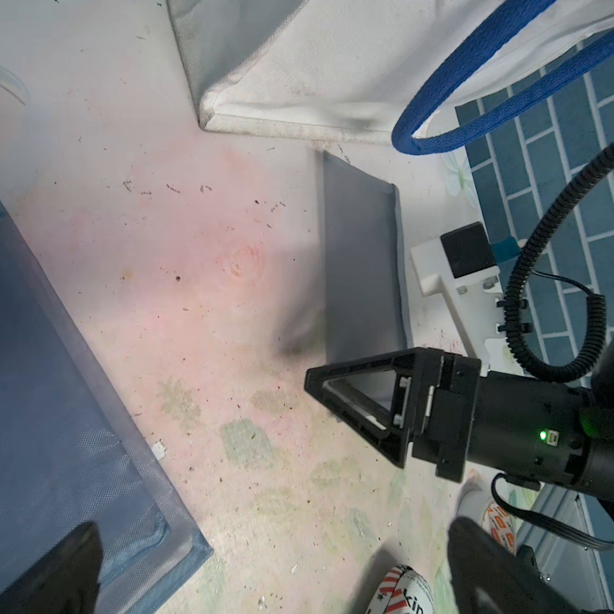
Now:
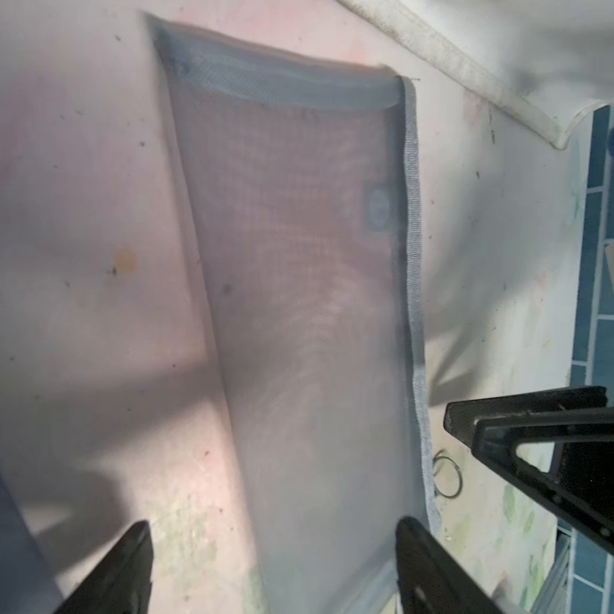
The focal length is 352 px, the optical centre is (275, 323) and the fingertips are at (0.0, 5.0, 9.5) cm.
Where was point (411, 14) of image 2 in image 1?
[255, 119]
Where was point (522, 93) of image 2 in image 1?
[362, 127]
